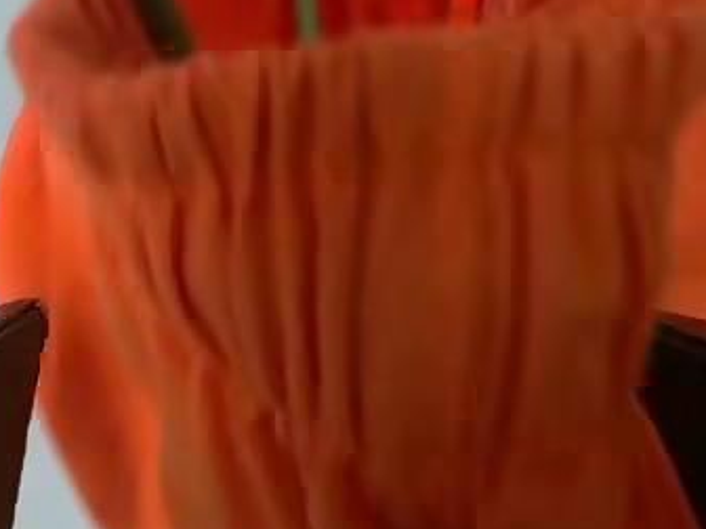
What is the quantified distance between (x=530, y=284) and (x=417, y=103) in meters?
0.019

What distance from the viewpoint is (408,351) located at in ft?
0.236

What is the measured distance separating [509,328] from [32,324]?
2.08 inches

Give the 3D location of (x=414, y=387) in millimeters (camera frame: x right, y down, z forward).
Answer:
(5, 11, 73)

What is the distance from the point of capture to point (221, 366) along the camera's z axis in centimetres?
7.6

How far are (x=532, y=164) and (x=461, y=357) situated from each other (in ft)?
0.056

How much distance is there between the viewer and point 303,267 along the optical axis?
0.070 m

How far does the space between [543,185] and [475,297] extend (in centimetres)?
1.1

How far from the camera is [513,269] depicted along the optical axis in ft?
0.235

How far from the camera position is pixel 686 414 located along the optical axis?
0.288ft

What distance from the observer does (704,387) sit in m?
0.086

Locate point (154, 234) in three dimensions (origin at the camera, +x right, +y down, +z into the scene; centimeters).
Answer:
(-1.7, -0.3, 7.0)

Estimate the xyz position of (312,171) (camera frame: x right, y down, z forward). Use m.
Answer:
(-0.003, -0.007, 0.067)

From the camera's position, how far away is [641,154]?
0.074m

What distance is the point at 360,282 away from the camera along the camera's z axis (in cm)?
7.0

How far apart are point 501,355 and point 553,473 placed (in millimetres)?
15

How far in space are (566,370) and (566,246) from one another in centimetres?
1.2

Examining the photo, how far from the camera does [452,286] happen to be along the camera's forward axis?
0.070 m
